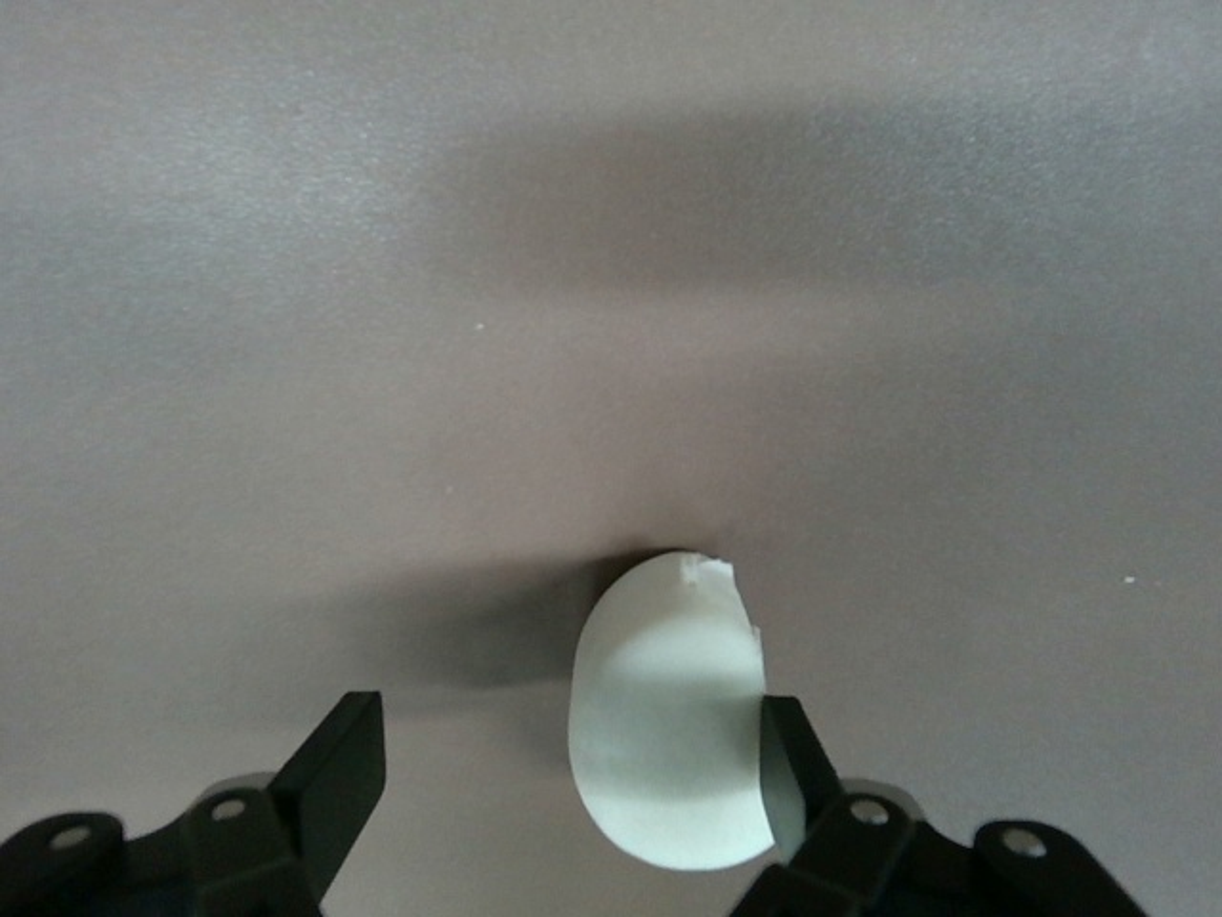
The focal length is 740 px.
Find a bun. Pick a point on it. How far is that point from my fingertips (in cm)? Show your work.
Where the fingertips would meet: pixel (570, 746), depth ≈ 16.4 cm
Bun: pixel (669, 711), depth ≈ 14.2 cm
Ahead = object depth − fingertip depth = 14.2 − 16.4 = -2.2 cm
Right of the fingertips ≈ 2.0 cm
Down from the fingertips ≈ -1.5 cm
Distance = √(ahead² + right² + down²) = √((-2.2)² + 2.0² + (-1.5)²) = 3.3 cm
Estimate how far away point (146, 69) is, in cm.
13.4
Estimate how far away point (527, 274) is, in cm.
14.9
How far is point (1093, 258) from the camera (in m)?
0.153
